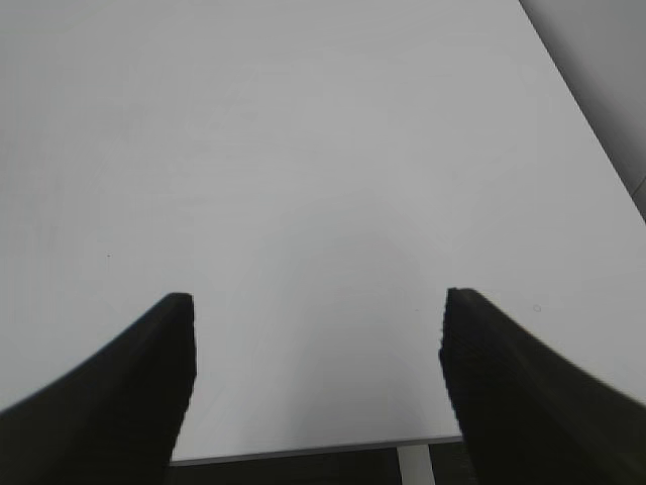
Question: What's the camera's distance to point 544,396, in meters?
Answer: about 0.075 meters

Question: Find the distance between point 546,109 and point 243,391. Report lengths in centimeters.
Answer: about 40.0 centimeters

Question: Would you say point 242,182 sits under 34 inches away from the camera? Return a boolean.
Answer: true

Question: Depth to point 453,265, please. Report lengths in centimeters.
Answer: about 40.0 centimeters

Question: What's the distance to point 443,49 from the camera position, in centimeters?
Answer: about 56.5 centimeters

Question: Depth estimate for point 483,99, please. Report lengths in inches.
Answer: about 20.3 inches

